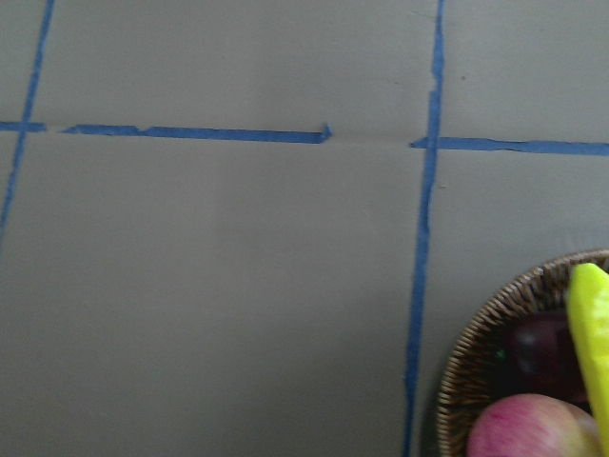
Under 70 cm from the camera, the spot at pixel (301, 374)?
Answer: yes
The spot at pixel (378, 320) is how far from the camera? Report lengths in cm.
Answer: It's about 35.2 cm away.
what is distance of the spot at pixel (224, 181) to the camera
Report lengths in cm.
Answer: Estimated at 39.4 cm.
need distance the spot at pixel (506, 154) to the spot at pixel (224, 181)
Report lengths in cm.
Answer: Somewhere around 23.9 cm.
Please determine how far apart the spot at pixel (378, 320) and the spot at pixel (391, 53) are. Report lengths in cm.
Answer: Looks like 22.9 cm.
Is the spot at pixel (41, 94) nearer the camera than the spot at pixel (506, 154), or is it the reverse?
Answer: That would be the spot at pixel (506, 154).
